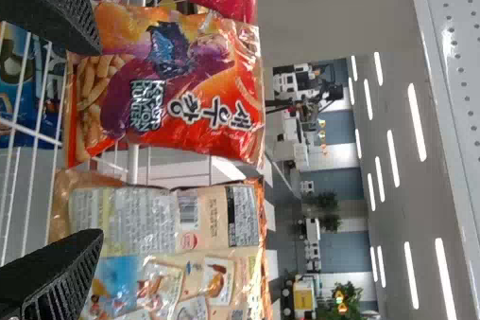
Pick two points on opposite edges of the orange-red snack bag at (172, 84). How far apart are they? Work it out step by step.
True size ≈ 18.7 cm
Endpoints: (68, 84), (262, 84)
Apparent size = 262 - 68 = 194 px
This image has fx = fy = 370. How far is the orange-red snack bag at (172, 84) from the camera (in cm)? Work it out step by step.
Distance from the camera = focal length × true size / apparent size = 370 × 18.7 / 194 = 35.7 cm
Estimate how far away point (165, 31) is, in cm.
35.9
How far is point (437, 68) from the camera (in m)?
0.393
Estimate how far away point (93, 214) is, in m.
0.283
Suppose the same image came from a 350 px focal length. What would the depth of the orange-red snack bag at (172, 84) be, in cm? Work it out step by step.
Distance from the camera = focal length × true size / apparent size = 350 × 18.7 / 194 = 33.7 cm
